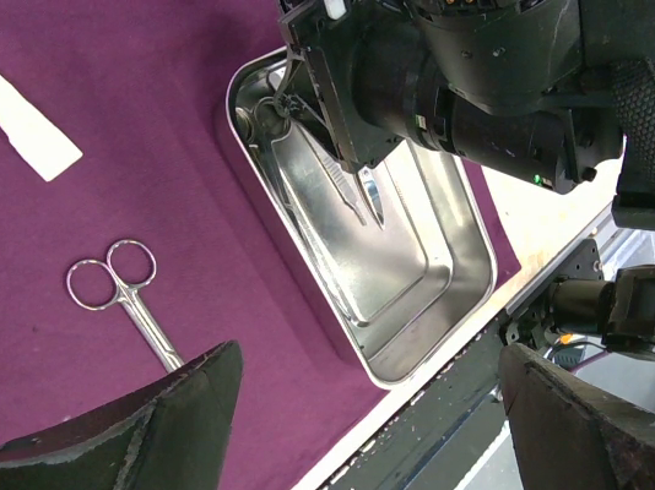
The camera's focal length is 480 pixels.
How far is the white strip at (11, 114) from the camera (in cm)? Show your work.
Real size ≈ 1.8 cm
Edge pixels: (0, 126), (26, 100)
Size in the image = √((26 − 0)² + (126 − 100)²) = 37 px
Depth = focal length × real size / size in the image = 480 × 1.8 / 37 = 23.4 cm
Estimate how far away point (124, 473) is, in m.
0.080
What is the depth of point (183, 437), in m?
0.105
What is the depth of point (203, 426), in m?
0.116
